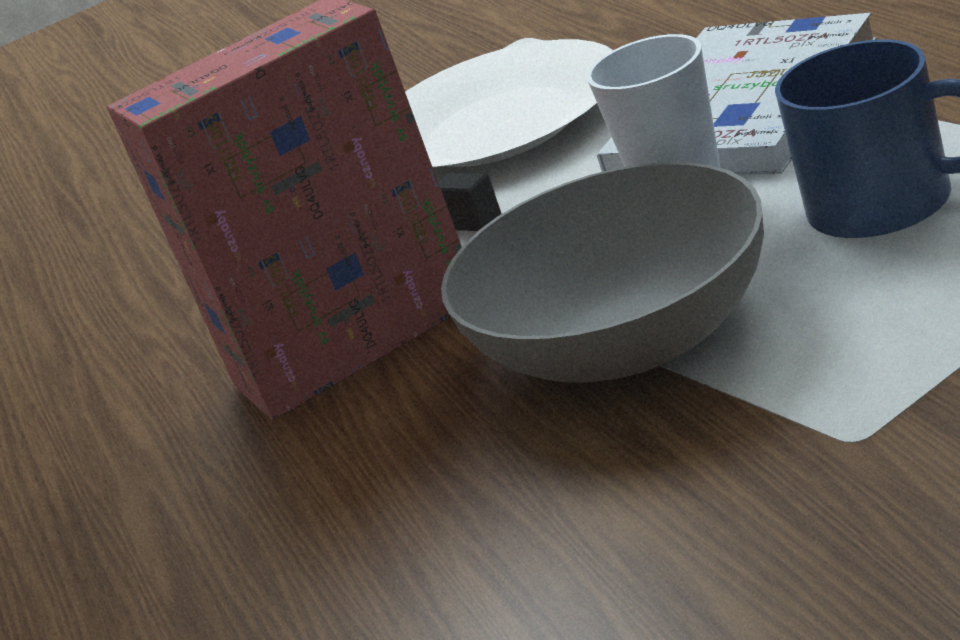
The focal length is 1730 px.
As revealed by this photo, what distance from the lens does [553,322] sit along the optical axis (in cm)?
104.2

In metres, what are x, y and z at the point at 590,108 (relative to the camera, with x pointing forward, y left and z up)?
(1.315, -0.084, 0.161)

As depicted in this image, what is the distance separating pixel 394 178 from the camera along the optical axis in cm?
105.4

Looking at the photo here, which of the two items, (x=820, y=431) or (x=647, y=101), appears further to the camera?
(x=647, y=101)

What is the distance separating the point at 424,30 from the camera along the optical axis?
1588 millimetres

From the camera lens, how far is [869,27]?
1253mm

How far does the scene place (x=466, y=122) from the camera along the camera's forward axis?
1.357m

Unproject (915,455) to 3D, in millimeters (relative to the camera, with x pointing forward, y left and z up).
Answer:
(837, -211, -65)

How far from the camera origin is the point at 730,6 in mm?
1404

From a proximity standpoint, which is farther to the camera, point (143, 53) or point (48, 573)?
point (143, 53)

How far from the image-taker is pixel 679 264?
3.425ft

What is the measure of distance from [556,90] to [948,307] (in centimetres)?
49.4

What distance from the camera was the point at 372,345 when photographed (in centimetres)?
108.1

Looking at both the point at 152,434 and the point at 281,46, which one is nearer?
the point at 281,46

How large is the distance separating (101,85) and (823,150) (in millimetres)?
960

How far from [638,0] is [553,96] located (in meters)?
0.185

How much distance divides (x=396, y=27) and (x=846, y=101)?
2.112 ft

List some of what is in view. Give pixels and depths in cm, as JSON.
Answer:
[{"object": "box", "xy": [296, 200], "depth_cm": 102.6}, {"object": "cup", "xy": [658, 105], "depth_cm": 104.9}]
